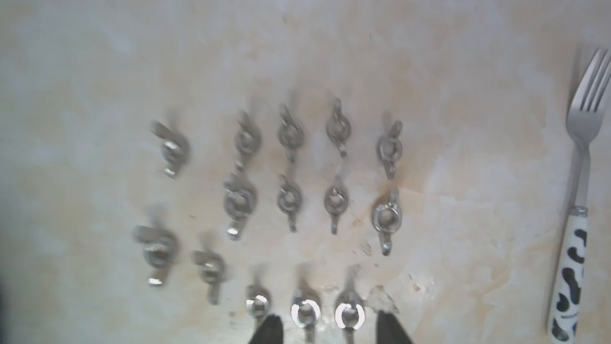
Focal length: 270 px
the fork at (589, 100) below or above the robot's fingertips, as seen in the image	above
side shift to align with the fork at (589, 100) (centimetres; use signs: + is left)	-16.4
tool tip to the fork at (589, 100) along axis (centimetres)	11.4
